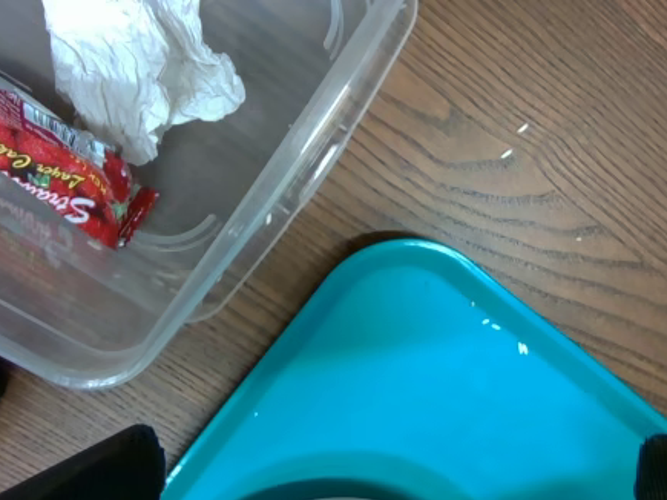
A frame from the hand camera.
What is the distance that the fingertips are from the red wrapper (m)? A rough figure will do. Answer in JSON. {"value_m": 0.18}
